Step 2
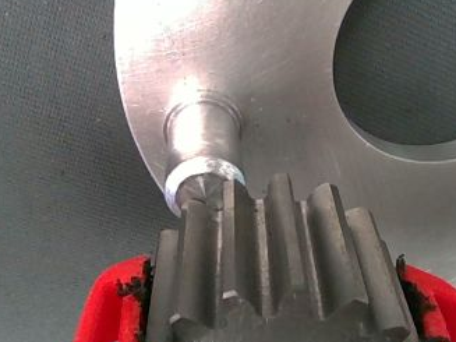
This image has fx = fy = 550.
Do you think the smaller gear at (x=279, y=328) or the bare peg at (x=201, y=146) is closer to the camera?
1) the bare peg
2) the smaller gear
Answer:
2
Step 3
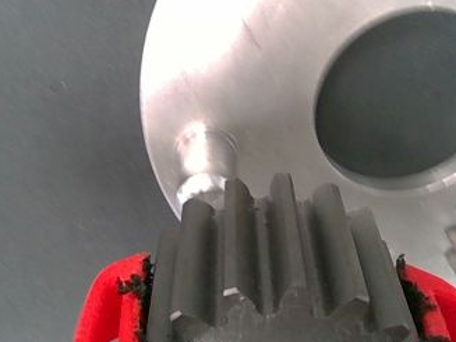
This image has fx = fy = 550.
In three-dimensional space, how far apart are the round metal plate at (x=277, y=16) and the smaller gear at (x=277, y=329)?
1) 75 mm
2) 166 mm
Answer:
1
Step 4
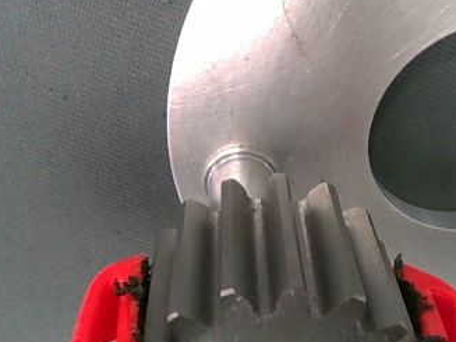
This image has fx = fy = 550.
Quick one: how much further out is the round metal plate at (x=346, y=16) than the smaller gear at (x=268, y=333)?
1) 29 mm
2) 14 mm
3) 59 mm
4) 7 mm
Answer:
1
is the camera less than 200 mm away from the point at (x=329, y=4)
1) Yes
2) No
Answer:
1
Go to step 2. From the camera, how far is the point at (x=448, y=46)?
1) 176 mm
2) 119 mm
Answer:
2
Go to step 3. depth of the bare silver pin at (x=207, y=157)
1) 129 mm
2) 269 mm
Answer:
1
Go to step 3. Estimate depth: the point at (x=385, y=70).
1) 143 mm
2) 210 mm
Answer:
1
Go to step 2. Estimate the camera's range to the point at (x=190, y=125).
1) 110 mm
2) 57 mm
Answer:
1
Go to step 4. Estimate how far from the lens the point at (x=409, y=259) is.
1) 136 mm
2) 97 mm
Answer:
1
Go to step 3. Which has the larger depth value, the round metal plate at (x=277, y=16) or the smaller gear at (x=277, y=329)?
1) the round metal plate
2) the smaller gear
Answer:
1
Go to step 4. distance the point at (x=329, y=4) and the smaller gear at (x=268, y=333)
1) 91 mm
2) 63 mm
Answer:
2
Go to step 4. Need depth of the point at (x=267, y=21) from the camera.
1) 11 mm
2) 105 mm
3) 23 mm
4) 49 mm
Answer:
2
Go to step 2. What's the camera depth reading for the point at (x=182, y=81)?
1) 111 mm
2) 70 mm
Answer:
1
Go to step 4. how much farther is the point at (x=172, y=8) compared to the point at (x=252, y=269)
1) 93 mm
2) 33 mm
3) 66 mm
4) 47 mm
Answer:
2
